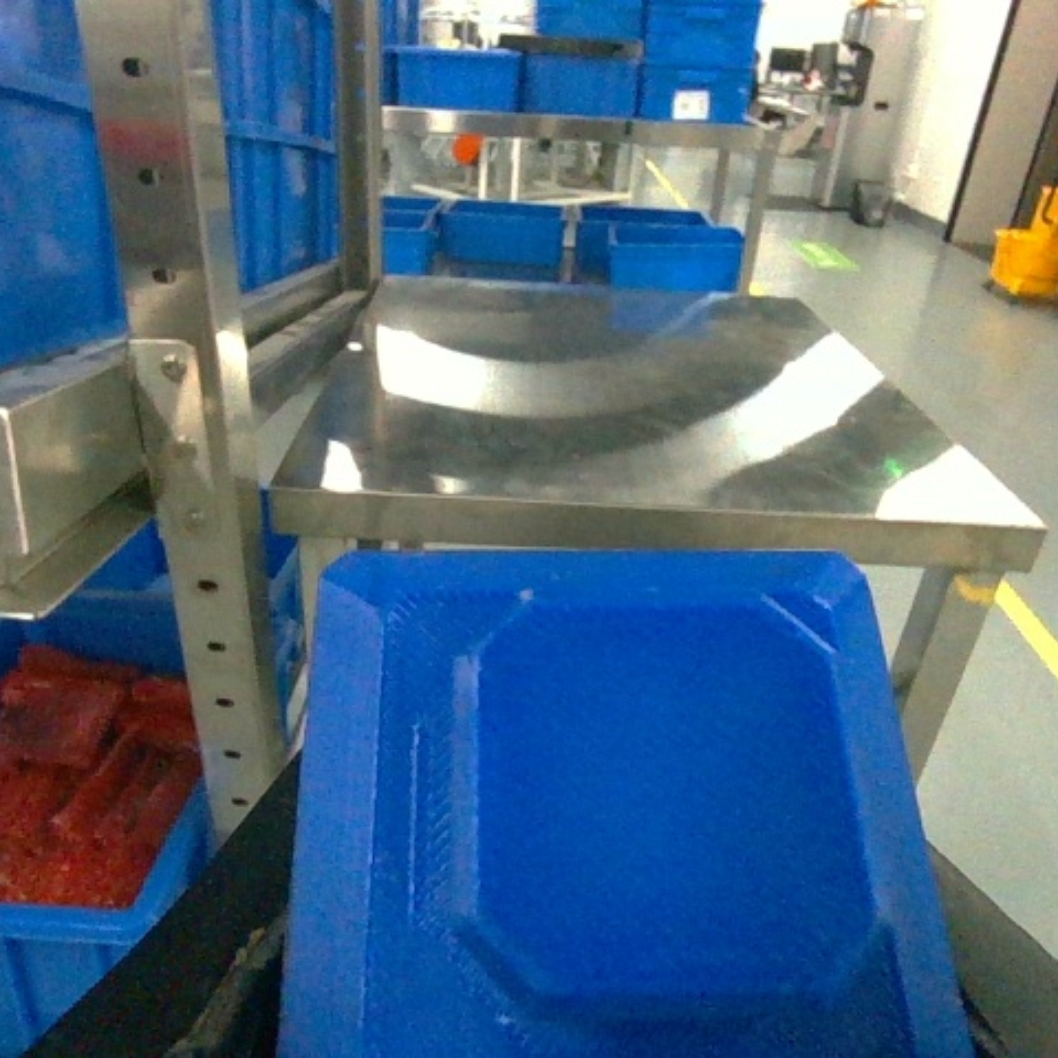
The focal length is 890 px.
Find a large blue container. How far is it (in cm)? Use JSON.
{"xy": [607, 825], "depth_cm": 6.3}
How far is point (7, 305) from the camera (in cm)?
52.9
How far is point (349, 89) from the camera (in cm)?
99.6
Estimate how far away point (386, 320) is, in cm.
99.2
